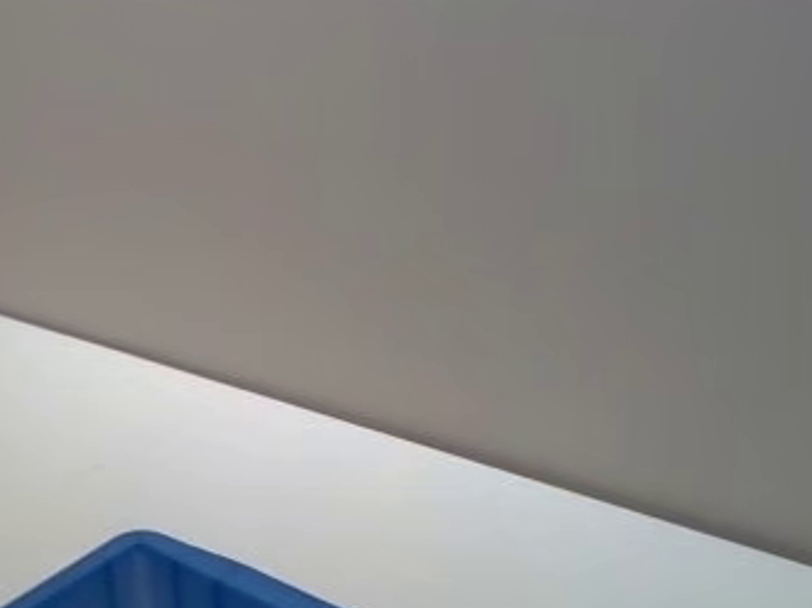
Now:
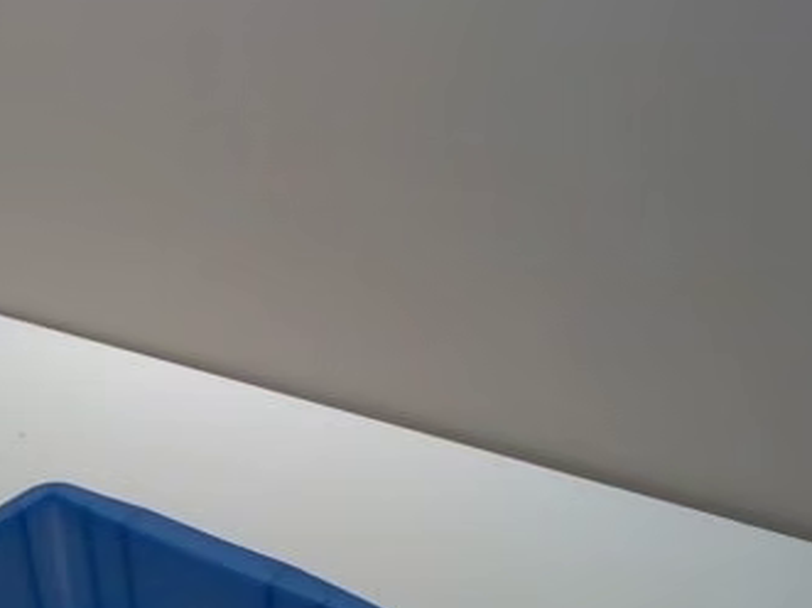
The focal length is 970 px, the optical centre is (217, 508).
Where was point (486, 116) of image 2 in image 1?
[603, 145]
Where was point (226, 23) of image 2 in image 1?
[324, 46]
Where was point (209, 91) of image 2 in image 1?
[303, 116]
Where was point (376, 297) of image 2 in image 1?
[474, 332]
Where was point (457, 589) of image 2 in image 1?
out of view
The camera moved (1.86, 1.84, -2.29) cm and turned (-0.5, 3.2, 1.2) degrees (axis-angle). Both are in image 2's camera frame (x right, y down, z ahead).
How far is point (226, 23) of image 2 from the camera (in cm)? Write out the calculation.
Same point in image 1: (324, 46)
Lens distortion: small
With the camera's turn undone = (324, 46) rotated by (0.5, -3.2, -1.2) degrees = (260, 36)
Parallax in x = 260 − 226 = 34 px
Pixels from centre = 260 − 217 = 43 px
Depth = (focal length × move right − pixels from centre × move ahead) / parallax = (970 × 1.86 − 43 × (-2.29)) / 34 = (1804.2 − (-98.47)) / 34 = 1902.67 / 34 = 56.0 cm
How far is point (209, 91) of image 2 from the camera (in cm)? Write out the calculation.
Same point in image 1: (303, 116)
Lens distortion: small
With the camera's turn undone = (303, 116) rotated by (0.5, -3.2, -1.2) degrees = (241, 106)
Parallax in x = 241 − 209 = 32 px
Pixels from centre = 241 − 217 = 24 px
Depth = (focal length × move right − pixels from centre × move ahead) / parallax = (970 × 1.86 − 24 × (-2.29)) / 32 = (1804.2 − (-54.96)) / 32 = 1859.16 / 32 = 58.1 cm
